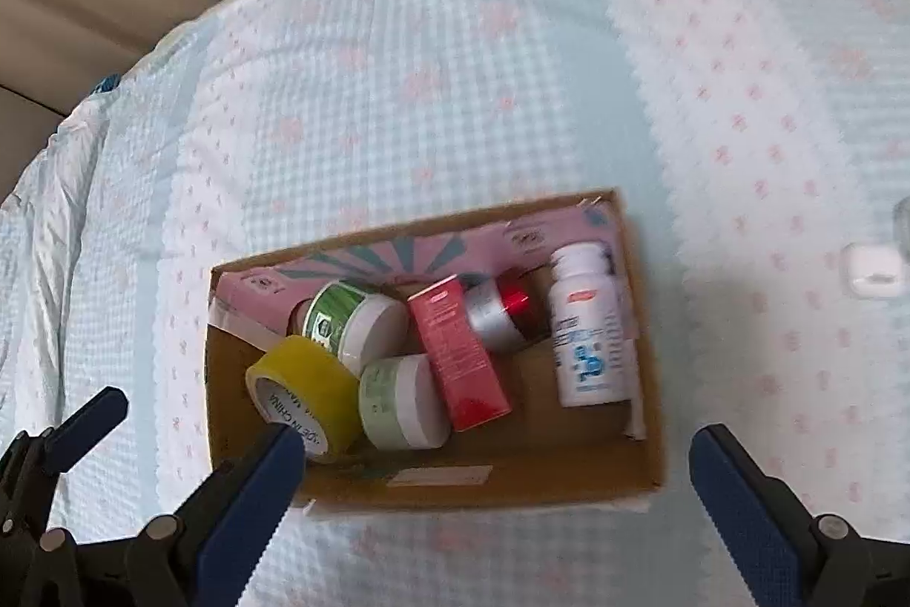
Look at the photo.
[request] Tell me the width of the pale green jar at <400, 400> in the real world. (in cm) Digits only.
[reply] 5.6
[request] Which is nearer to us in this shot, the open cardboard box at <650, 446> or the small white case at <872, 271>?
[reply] open cardboard box
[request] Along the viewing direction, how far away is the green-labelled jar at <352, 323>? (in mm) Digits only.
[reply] 310
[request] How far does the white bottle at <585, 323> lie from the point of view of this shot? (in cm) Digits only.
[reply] 28.5
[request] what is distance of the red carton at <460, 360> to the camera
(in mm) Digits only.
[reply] 312
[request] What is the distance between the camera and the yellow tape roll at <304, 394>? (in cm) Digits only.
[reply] 28.8
